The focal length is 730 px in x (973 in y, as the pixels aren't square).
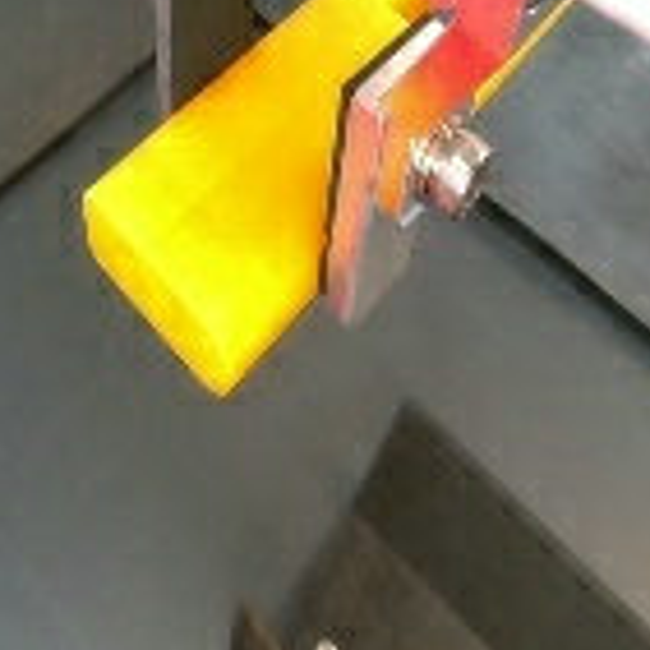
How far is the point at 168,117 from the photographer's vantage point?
154 millimetres

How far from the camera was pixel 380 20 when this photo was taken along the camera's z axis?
17.4 centimetres

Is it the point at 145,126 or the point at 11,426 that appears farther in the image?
the point at 145,126

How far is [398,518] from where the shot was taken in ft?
0.94

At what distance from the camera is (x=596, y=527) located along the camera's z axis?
1.037 ft

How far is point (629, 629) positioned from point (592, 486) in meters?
0.07

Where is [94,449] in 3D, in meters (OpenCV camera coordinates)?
(-0.097, 0.039, 0.295)

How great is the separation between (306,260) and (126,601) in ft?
0.57

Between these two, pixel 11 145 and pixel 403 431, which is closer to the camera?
pixel 403 431

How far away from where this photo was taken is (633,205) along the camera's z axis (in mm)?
357

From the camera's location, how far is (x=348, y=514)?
0.962 feet

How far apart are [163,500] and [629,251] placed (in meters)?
0.23

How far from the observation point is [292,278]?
138mm

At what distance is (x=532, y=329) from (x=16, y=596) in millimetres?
247

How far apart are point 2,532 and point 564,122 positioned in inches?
11.54

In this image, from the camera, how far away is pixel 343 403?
1.062 feet

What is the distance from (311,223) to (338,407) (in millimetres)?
185

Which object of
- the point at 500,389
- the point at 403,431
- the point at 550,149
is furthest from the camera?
the point at 550,149

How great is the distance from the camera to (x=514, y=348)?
35.1cm

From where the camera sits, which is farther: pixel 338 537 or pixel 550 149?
pixel 550 149

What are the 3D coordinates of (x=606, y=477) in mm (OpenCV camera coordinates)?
(120, 49, 328)

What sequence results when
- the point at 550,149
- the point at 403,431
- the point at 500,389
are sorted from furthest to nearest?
1. the point at 550,149
2. the point at 500,389
3. the point at 403,431

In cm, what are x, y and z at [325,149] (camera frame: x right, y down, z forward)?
(0.0, -2.7, 15.1)
